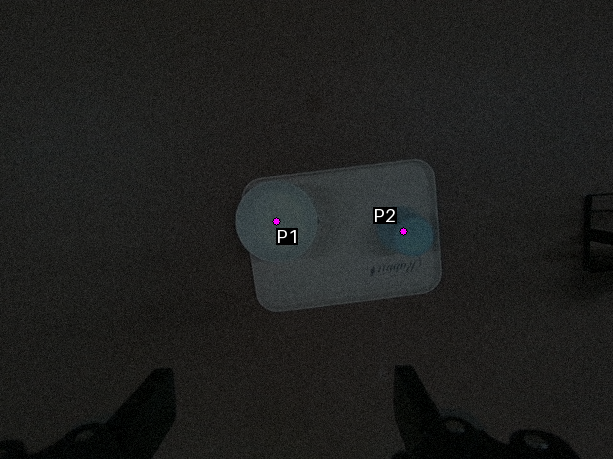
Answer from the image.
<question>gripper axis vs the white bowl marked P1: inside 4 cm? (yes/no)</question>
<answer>no</answer>
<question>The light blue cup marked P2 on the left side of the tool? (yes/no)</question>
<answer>no</answer>
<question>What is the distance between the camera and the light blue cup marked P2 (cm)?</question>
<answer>~51.4 cm</answer>
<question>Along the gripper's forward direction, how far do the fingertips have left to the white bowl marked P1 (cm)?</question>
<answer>~41.8 cm</answer>
